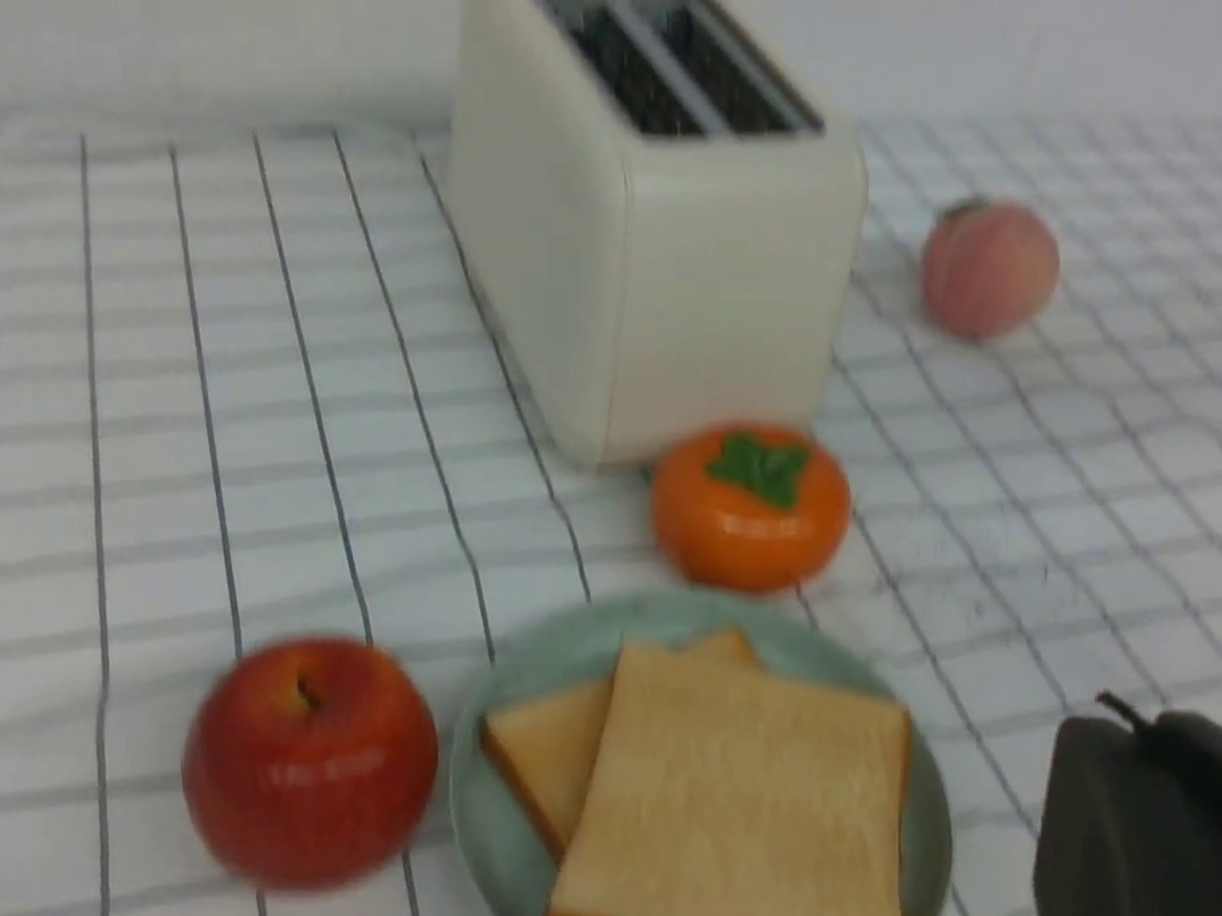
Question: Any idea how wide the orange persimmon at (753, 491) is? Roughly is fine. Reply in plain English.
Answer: The orange persimmon at (753, 491): about 87 mm.

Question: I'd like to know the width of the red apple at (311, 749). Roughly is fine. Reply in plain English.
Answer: It's about 78 mm across.

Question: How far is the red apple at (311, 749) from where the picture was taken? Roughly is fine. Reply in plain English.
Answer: The depth is 372 mm.

